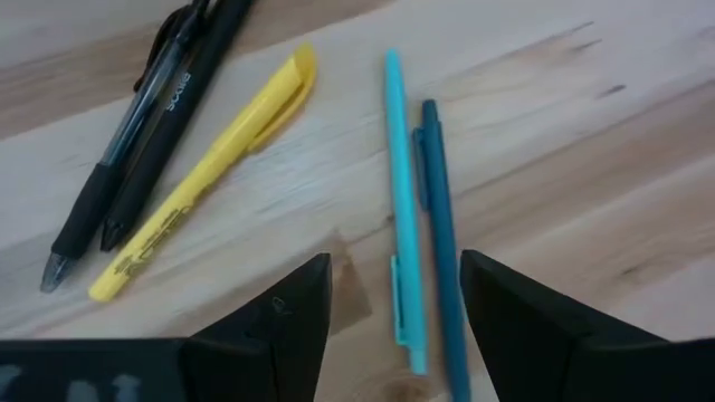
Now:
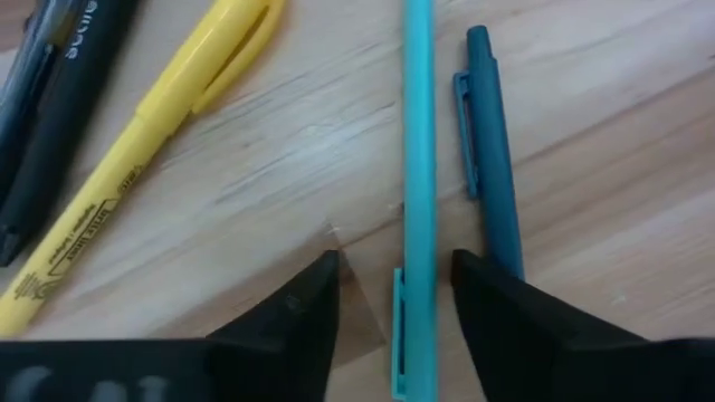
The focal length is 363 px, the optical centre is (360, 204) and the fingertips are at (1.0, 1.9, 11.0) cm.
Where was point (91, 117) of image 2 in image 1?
[173, 149]
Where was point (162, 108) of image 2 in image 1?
[230, 145]
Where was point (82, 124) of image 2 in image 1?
[168, 154]
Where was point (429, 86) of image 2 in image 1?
[405, 138]
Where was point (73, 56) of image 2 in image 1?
[171, 109]
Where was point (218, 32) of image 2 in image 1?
[271, 99]
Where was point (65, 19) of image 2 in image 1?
[165, 84]
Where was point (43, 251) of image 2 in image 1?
[137, 241]
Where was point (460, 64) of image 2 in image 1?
[419, 123]
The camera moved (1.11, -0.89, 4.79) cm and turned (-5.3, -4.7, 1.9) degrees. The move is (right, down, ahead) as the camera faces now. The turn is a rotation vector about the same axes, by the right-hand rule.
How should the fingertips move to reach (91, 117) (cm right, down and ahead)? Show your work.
Same point in image 1: (173, 149)
Lens distortion: small
Without the rotation = (173, 149) rotated by (5.3, 4.7, -1.9) degrees = (204, 123)
Shift in x = 204 - 91 = 113 px
Pixels from centre = 204 - 360 = -156 px
Depth = (focal length * move right - pixels from centre * move ahead) / shift = (363 * 1.11 - (-156) * 4.79) / 113 = (402.93 - (-747.24)) / 113 = 1150.17 / 113 = 10.2 cm
Right of the camera: about -7.7 cm
Down from the camera: about -2.5 cm
Offset = (right, down, depth) - fingertips = (-7.7, -2.5, 10.2) - (1.0, 1.9, 11.0) = (-8.7, -4.4, -0.8) cm
If I closed now, would that point be between the fingertips? no
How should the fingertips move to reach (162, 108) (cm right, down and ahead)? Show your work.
Same point in image 1: (230, 145)
Lens distortion: small
Without the rotation = (230, 145) rotated by (5.3, 4.7, -1.9) degrees = (258, 116)
Shift in x = 258 - 162 = 96 px
Pixels from centre = 258 - 360 = -102 px
Depth = (focal length * move right - pixels from centre * move ahead) / shift = (363 * 1.11 - (-102) * 4.79) / 96 = (402.93 - (-488.58)) / 96 = 891.51 / 96 = 9.3 cm
Right of the camera = (x - centre x) * depth / focal length = (162 - 360) * 9.3 / 363 = -5.1 cm
Down from the camera = (y - centre y) * depth / focal length = (108 - 204) * 9.3 / 363 = -2.5 cm
Offset = (right, down, depth) - fingertips = (-5.1, -2.5, 9.3) - (1.0, 1.9, 11.0) = (-6.1, -4.4, -1.7) cm
If I closed now, would that point be between the fingertips? no
